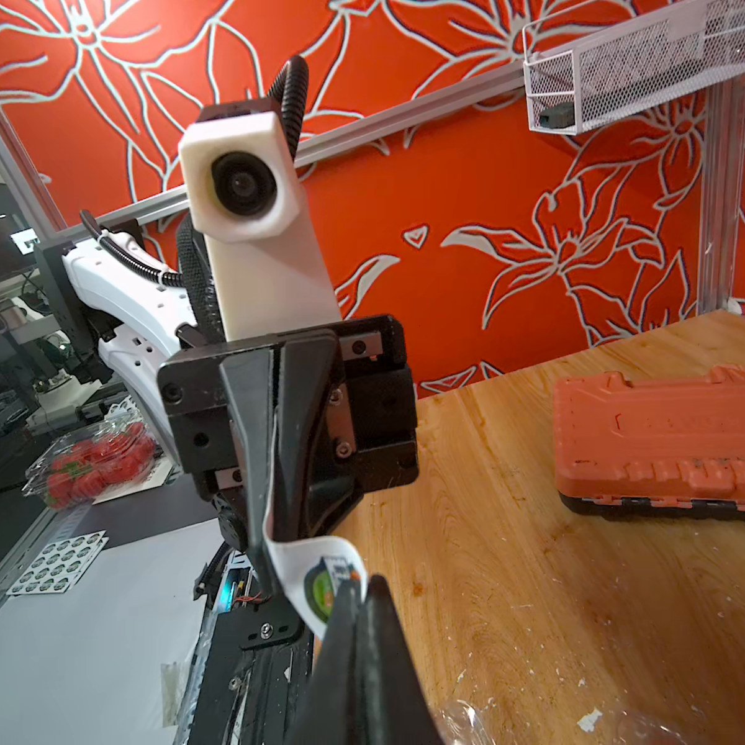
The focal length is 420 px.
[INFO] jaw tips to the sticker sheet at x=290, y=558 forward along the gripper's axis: 0.3 inches
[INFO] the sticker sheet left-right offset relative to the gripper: left 0.7 inches
